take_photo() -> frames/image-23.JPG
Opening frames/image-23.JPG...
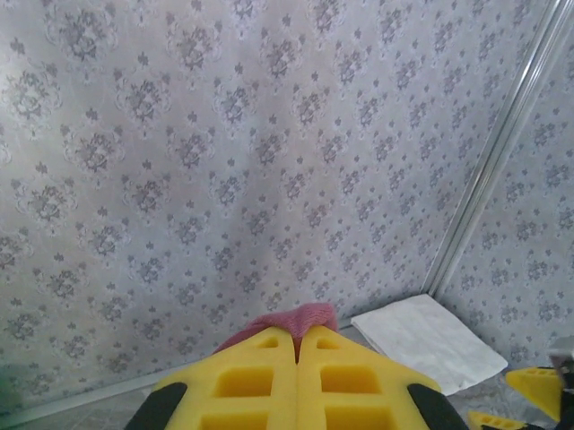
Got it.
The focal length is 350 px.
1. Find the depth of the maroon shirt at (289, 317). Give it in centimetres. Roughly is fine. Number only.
9
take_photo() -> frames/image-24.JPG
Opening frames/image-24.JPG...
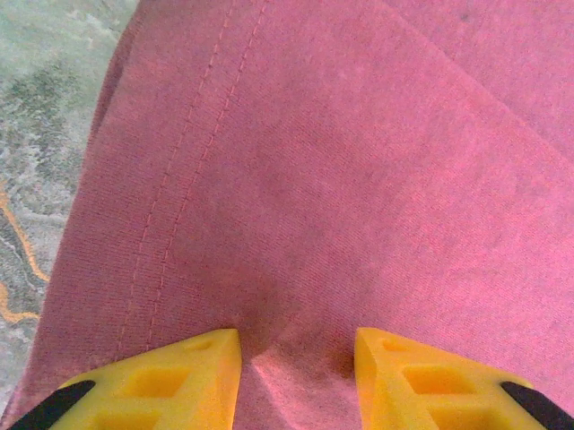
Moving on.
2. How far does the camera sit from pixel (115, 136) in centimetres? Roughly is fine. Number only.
8
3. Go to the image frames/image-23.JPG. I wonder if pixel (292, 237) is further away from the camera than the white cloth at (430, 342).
No
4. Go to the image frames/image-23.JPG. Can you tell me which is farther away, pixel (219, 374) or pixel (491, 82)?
pixel (491, 82)
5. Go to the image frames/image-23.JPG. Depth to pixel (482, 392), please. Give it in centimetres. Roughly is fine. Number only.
72
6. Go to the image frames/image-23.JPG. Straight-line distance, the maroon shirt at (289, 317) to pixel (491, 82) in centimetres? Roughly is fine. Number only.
77
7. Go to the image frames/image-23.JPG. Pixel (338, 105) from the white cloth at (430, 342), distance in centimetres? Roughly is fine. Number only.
58
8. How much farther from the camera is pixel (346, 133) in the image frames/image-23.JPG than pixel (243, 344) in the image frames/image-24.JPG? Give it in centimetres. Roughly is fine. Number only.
50
